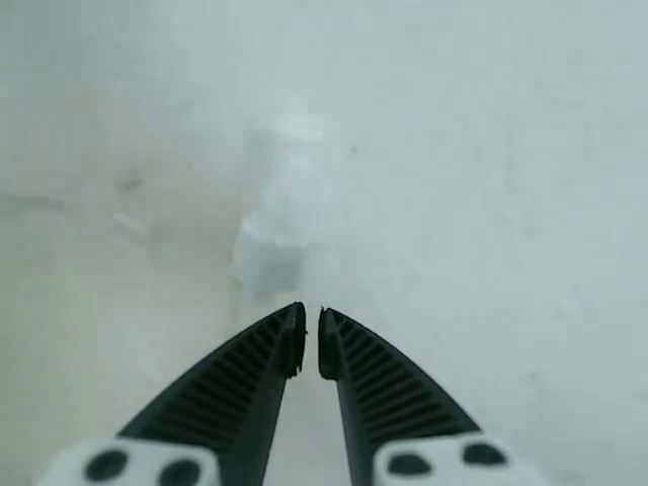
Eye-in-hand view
Input: Depth of the surface at column 279, row 105 from the viewer? A rough figure will do.
Output: 133 mm.
Input: Is the surface at column 633, row 26 nearer than 220 mm to the camera or not? Yes or no?
Output: Yes.
Input: Could you estimate how far the surface at column 337, row 55 is from the camera? A rough figure will do.
Output: 125 mm.
Input: what's the real distance the surface at column 71, row 373 to the surface at column 633, row 26
A rough figure will do.
Output: 225 mm.
Input: What's the camera's distance to the surface at column 450, row 382? A rough figure will do.
Output: 173 mm.
Input: How far does the surface at column 71, row 373 lie from the point of view of this shot? A rough figure will do.
Output: 187 mm.
